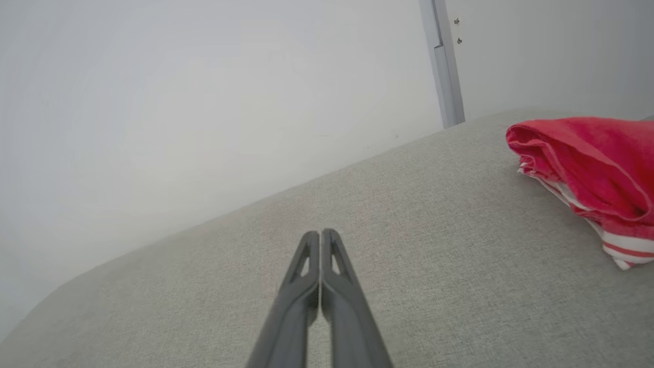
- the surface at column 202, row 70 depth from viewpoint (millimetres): 565
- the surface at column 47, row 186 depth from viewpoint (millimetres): 648
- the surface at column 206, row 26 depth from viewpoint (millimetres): 530
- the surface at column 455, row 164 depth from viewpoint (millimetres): 359
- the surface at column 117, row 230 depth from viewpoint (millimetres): 720
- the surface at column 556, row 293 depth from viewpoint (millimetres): 190
